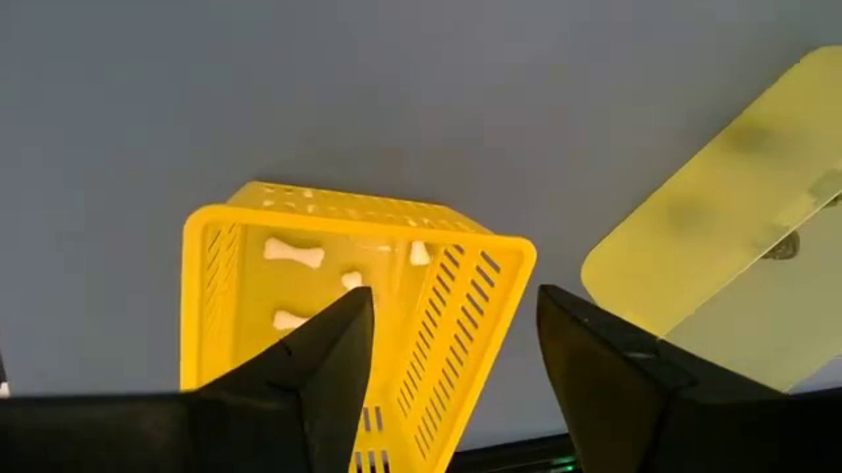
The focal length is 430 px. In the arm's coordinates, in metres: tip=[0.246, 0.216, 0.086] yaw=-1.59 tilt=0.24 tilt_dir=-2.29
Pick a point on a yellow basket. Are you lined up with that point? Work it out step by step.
Yellow basket: pixel (445, 301)
Going straight down, the gripper lands at: (433, 241)
Error right in the picture ≈ 0.015 m
Error up in the picture ≈ -0.056 m
Picture right, in the arm's axes = (cos(yaw), sin(yaw)) = (cos(-1.59), sin(-1.59)) = (-0.019, -1.000)
Picture up, in the arm's axes = (-sin(yaw), cos(yaw)) = (1.000, -0.019)
Move = error right × picture right + error up × picture up = 0.015 × (-0.019, -1.000) + (-0.056) × (1.000, -0.019) = (-0.056, -0.014) m
New position = tip + move = (0.246, 0.216) + (-0.056, -0.014) = (0.190, 0.202) m
Length of the move = √((-0.056)² + (-0.014)²) = 0.058 m
Lined up (within 0.02 m)? 0.058 ≥ 0.02, so no
